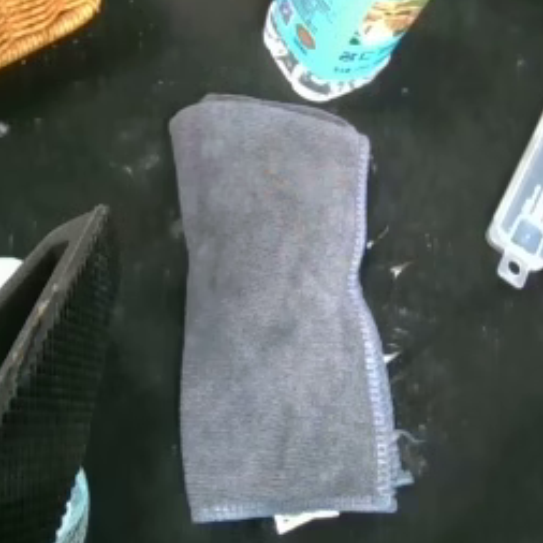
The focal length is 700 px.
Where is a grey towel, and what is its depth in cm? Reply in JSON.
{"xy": [286, 417], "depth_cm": 27.8}
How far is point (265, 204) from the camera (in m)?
0.298
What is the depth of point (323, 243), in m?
0.307
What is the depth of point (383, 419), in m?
0.290
